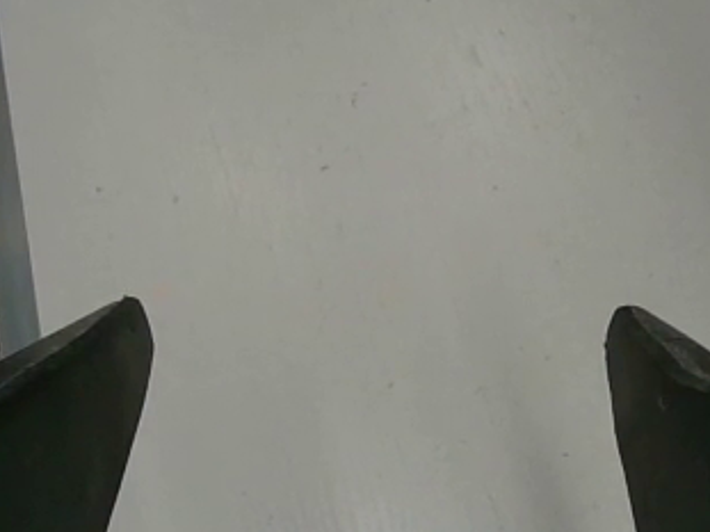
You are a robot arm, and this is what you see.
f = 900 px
Distance, the point at (380, 503) to the point at (576, 457) (cm)? Answer in a sentence. -> distance from the point at (380, 503) to the point at (576, 457) is roughly 7.1 cm
What's the distance to the point at (366, 311) from the camera position (cm)? Answer in a sentence. -> The camera sees the point at (366, 311) at a depth of 34.6 cm.
how far apart the point at (528, 35) and the point at (633, 174)
(in cm) Answer in a sentence. -> As the crow flies, the point at (528, 35) to the point at (633, 174) is 7.7 cm.
From where this photo was taken, how far away is the point at (167, 409) (cm)? Answer in a sentence. -> From the viewpoint of this photo, the point at (167, 409) is 35.5 cm away.
Measure how far the point at (167, 409) and the point at (665, 526) are from each other. (in cm) Answer in a sentence. -> The point at (167, 409) and the point at (665, 526) sit about 26.4 cm from each other.
What distance is the point at (576, 457) from the camera at (cm)? Answer in a sentence. -> The point at (576, 457) lies at roughly 30.7 cm from the camera.
